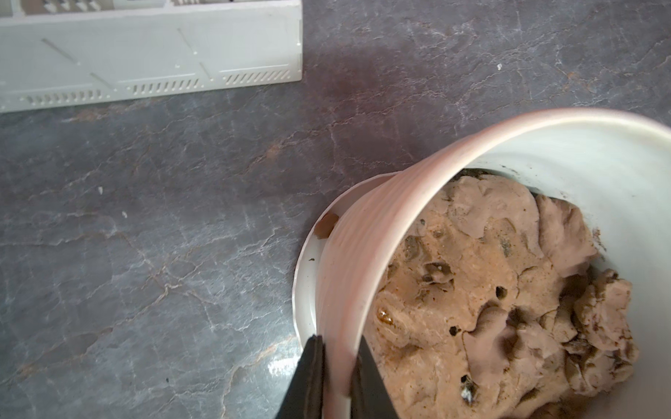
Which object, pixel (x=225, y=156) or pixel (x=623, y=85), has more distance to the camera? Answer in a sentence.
Of the pair pixel (x=225, y=156) and pixel (x=623, y=85), the one farther out is pixel (x=623, y=85).
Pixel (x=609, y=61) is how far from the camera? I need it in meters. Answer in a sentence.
The z-distance from the camera to pixel (x=609, y=61) is 0.303 metres.
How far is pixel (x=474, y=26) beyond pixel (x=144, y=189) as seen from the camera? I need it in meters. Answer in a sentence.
Depth-wise, pixel (x=474, y=26) exceeds pixel (x=144, y=189) by 0.053 metres.
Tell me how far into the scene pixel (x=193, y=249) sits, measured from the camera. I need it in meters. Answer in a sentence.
The distance between the camera and pixel (x=193, y=249) comes out to 0.231 metres.
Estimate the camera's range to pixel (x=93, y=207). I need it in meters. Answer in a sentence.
From where the picture was taken, pixel (x=93, y=207) is about 0.222 metres away.
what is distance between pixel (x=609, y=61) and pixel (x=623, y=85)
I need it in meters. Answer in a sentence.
Pixel (x=609, y=61) and pixel (x=623, y=85) sit about 0.033 metres from each other.
